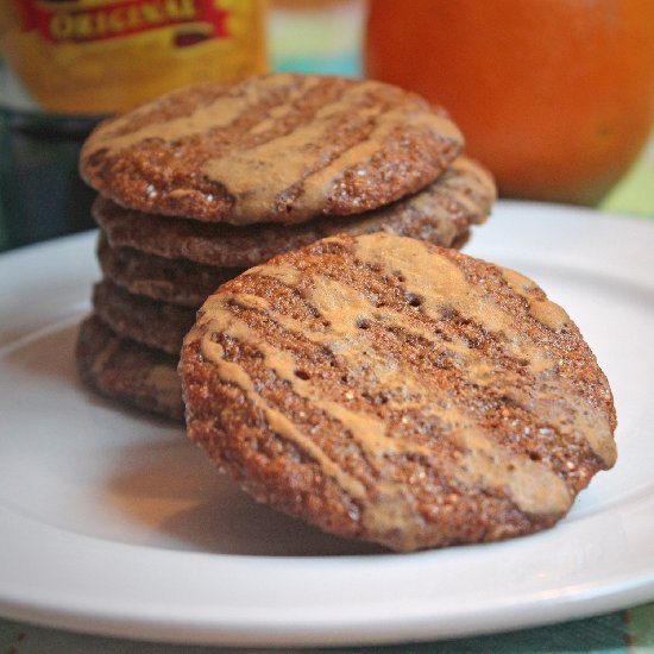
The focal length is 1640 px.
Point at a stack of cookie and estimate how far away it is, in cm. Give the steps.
Position in the image: (251, 203)
Endpoints: (94, 289), (440, 111)
Size in the image = √((440 - 94)² + (289 - 111)²) = 389 px
Actual size ≈ 7.6 cm
Distance from the camera = focal length × actual size / size in the image = 1640 × 7.6 / 389 = 32.0 cm
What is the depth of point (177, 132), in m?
0.33
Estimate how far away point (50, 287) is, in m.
0.39
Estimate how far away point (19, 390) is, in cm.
34.1
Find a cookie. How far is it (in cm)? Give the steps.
Position in the image: (397, 394)
Endpoints: (183, 351), (611, 436)
Size in the image = √((611 - 183)² + (436 - 351)²) = 436 px
Actual size ≈ 7.3 cm
Distance from the camera = focal length × actual size / size in the image = 1640 × 7.3 / 436 = 27.5 cm
